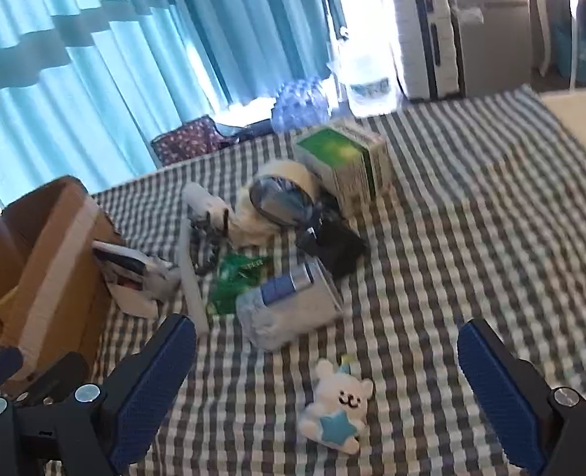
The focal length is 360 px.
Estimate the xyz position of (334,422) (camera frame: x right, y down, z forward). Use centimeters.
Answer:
(2.7, 13.4, 23.8)

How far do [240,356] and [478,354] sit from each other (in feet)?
0.93

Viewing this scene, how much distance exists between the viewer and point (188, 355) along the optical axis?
0.342ft

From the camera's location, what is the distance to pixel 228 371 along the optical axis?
33.3cm

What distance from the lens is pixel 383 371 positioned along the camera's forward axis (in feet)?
0.93

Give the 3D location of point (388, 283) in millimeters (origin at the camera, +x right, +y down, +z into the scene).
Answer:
(88, 43, 328)

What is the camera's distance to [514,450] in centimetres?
6.3

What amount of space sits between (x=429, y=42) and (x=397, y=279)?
1465mm

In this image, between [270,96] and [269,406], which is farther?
[270,96]

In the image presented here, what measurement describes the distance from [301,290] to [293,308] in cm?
1.8

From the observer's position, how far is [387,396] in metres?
0.27

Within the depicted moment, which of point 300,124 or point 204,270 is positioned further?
point 300,124

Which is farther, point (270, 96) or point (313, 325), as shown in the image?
point (270, 96)

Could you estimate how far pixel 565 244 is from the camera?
0.28 m

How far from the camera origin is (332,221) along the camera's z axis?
353 millimetres

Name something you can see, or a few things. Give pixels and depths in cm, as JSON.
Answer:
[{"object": "small fridge", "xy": [491, 13], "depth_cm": 120.3}, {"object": "white bear toy", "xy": [338, 403], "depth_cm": 24.7}, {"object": "jar", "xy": [287, 304], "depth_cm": 30.3}, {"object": "suitcase", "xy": [422, 37], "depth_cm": 135.2}]

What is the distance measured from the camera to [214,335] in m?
0.37

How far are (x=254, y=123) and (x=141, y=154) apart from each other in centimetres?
69.2
